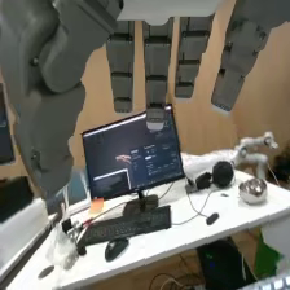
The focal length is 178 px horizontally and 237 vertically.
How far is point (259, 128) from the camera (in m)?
2.855
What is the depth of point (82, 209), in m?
1.248
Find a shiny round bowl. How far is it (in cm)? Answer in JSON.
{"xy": [253, 190], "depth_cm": 75.5}
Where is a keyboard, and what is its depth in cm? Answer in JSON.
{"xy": [124, 226], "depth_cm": 84.9}
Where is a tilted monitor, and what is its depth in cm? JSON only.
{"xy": [135, 155], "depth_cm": 102.3}
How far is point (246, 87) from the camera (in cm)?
280.9
